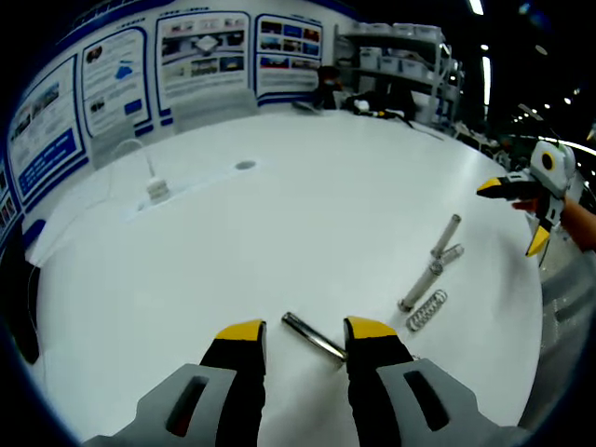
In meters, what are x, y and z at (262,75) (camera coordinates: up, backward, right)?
(1.612, -1.612, -0.410)

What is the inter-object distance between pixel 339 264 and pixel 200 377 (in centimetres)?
15.8

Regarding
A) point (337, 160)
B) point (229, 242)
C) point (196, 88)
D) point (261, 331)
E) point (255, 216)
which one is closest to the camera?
point (261, 331)

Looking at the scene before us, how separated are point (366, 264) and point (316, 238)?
6.1cm

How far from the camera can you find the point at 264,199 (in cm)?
26.9

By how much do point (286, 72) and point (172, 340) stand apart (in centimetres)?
246.5

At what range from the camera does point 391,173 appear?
36.0 cm

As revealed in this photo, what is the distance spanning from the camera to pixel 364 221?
240 mm

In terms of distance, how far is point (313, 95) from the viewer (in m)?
2.143

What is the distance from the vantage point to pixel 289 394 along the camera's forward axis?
3.89 inches

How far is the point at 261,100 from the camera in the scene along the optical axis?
1800 mm

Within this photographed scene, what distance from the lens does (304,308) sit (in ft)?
0.499

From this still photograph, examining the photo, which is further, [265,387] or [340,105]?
[340,105]

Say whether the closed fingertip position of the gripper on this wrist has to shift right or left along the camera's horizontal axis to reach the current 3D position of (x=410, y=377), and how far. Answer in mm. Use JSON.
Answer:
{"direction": "right", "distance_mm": 38}

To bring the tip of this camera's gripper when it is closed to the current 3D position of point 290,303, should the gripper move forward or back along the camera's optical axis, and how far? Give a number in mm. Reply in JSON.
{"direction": "forward", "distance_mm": 40}

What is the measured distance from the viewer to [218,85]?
4.643 feet

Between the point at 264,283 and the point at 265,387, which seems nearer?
the point at 265,387

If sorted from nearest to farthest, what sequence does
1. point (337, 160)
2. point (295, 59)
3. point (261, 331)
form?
point (261, 331)
point (337, 160)
point (295, 59)

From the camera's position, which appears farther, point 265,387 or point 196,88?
point 196,88

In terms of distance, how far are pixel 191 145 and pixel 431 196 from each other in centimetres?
63.0

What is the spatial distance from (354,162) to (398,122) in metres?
0.991

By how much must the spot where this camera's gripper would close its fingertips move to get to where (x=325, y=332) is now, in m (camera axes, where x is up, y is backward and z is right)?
(-0.022, -0.021, 0.015)

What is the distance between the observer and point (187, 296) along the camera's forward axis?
0.496ft

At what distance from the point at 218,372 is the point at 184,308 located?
113 millimetres

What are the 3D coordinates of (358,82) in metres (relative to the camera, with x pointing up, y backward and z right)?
(2.224, -2.325, 0.886)

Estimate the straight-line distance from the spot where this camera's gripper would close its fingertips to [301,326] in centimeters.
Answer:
2.0

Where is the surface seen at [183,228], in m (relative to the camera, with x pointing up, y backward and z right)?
(0.000, -0.219, -0.147)
